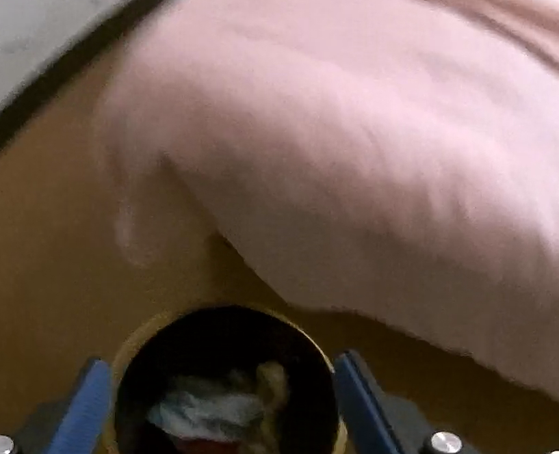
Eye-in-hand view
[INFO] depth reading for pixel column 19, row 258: 70.8 centimeters.
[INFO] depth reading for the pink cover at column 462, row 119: 35.1 centimeters.
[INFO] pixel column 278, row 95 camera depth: 32.1 centimeters.
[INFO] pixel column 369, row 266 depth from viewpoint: 34.9 centimeters.
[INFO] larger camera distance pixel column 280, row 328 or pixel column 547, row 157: Pixel column 280, row 328.
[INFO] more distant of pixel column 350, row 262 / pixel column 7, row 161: Pixel column 7, row 161.
